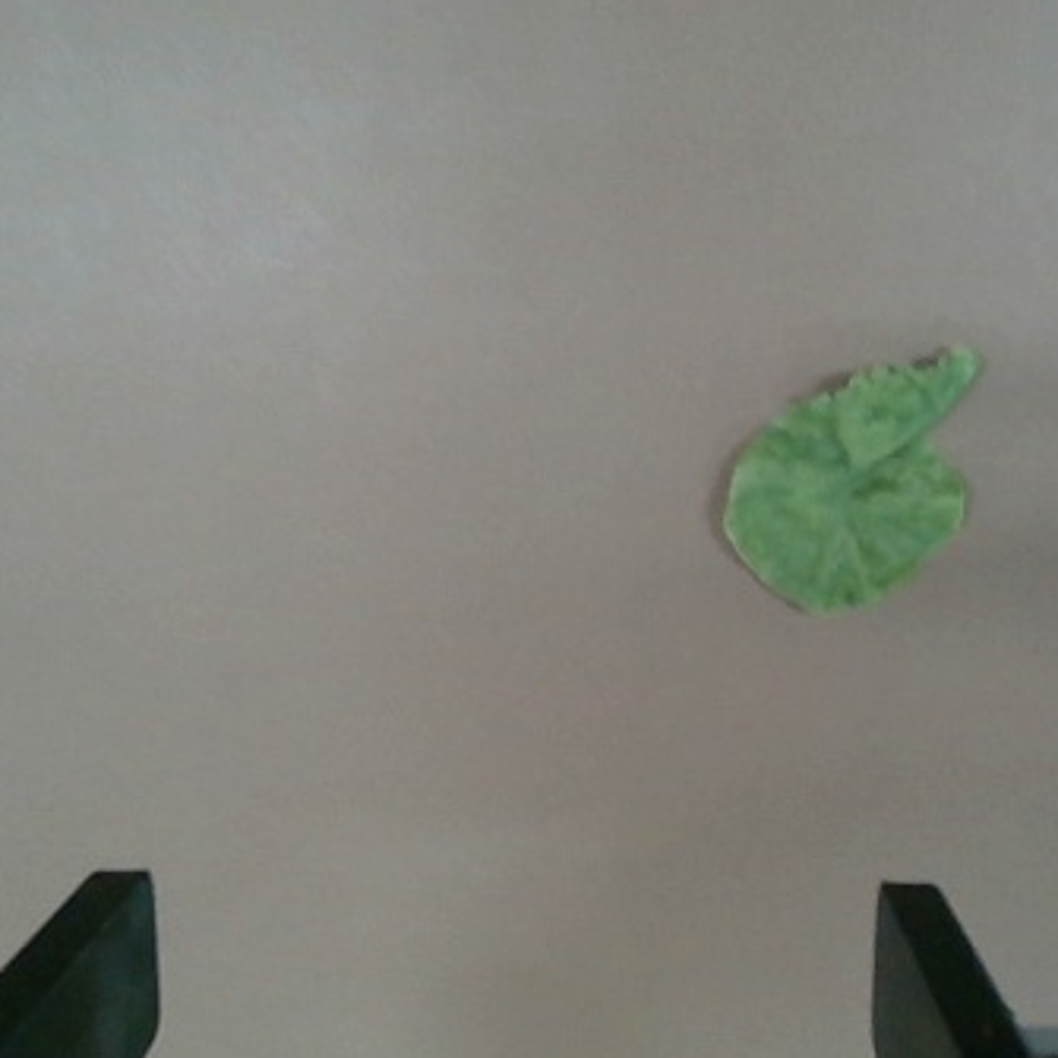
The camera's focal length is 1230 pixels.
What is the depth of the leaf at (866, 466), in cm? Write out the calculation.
True size: about 9.8 cm
Endpoints: (812, 395), (930, 551)
Apparent size = sqrt((930 - 812)^2 + (551 - 395)^2) = 196 px
Distance from the camera = focal length * true size / apparent size = 1230 * 9.8 / 196 = 61.5 cm
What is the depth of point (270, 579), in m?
0.614
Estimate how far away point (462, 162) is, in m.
0.577
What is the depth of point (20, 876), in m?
0.646
